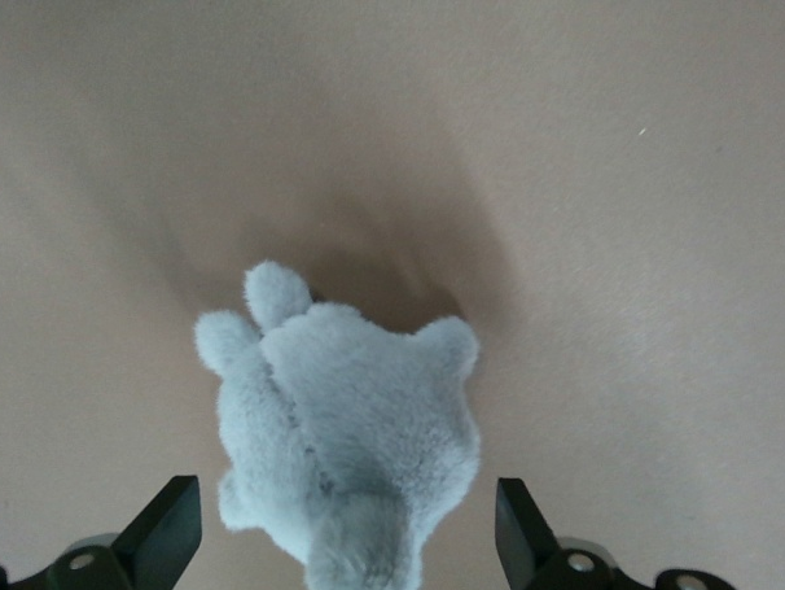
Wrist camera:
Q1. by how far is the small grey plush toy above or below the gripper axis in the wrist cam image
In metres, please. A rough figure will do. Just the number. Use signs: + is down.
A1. -0.03

